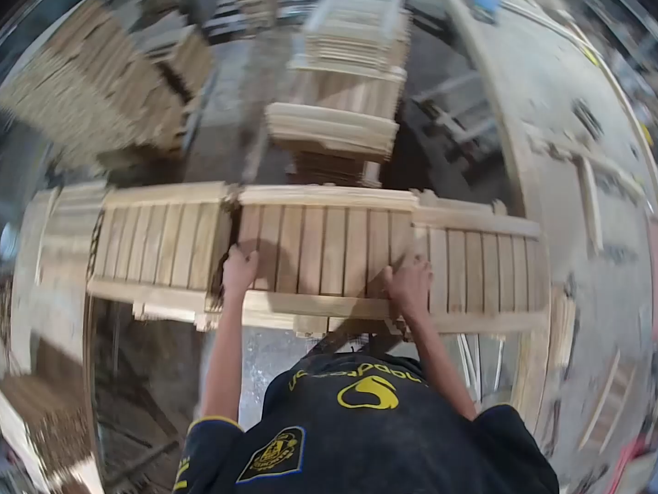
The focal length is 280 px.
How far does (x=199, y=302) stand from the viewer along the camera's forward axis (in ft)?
1.843

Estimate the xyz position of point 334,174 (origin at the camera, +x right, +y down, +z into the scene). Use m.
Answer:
(0.023, -0.298, 1.137)

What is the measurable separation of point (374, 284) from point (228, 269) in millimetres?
319

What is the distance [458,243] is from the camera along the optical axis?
65.0cm

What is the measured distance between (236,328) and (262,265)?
0.187 metres

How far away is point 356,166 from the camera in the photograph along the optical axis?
43.14 inches

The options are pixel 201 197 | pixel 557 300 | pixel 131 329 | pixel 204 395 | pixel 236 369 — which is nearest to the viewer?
pixel 204 395

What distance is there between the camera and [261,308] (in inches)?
23.79

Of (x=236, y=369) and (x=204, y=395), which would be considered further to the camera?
(x=236, y=369)

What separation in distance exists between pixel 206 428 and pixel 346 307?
38.5 cm

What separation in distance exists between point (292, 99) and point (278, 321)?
0.743 meters

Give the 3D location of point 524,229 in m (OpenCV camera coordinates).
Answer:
(0.553, -0.059, 0.660)

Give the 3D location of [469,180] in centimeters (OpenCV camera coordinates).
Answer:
(84.9, -40.8, 152.1)

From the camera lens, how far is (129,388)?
1209 mm

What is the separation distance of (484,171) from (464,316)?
1283mm

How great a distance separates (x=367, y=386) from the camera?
0.305m

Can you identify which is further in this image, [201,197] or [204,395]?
[201,197]

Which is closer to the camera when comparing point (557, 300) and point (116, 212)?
point (116, 212)

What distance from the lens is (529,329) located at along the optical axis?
0.620 metres

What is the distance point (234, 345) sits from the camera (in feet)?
1.515

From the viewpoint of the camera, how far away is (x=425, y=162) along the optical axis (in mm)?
1651

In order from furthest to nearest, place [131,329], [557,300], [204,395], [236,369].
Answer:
1. [131,329]
2. [557,300]
3. [236,369]
4. [204,395]

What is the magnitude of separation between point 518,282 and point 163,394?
173.4cm
